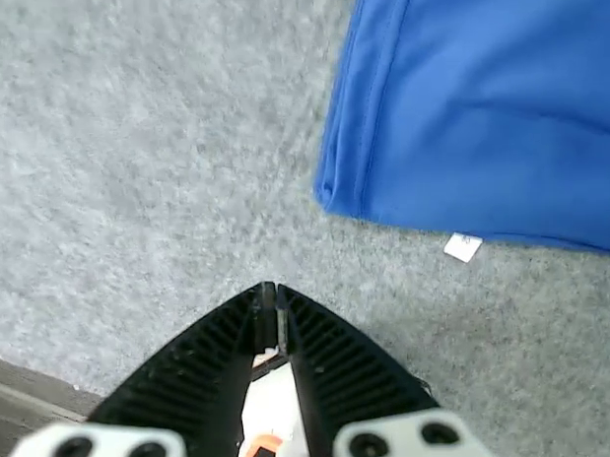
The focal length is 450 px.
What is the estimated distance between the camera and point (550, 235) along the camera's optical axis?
208 mm

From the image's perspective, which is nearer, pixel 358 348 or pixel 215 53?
pixel 358 348

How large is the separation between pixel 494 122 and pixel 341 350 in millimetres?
139

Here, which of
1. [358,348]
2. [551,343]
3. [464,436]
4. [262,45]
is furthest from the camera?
[551,343]

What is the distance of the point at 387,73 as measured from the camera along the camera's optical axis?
7.35 inches

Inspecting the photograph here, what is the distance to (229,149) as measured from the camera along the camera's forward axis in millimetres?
208

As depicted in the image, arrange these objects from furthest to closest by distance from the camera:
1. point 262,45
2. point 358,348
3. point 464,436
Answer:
1. point 262,45
2. point 358,348
3. point 464,436

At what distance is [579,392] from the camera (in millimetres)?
245

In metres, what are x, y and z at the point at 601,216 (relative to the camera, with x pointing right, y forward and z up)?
(0.132, 0.203, 0.006)

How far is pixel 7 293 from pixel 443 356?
23.4cm

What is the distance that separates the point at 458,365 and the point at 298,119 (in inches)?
6.00

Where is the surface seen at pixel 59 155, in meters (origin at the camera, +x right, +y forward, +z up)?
(-0.117, 0.211, 0.035)

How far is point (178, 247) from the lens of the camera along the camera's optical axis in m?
0.226

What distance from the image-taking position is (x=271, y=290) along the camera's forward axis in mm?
131

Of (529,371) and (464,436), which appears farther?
(529,371)

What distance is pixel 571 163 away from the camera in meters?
0.199

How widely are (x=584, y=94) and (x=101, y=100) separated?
0.210m

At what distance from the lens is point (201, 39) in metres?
0.193

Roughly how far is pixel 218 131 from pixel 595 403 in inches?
9.66

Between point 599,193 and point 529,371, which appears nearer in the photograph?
point 599,193

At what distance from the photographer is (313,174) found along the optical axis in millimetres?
211

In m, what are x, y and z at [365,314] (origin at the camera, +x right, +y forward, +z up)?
(0.031, 0.232, -0.044)
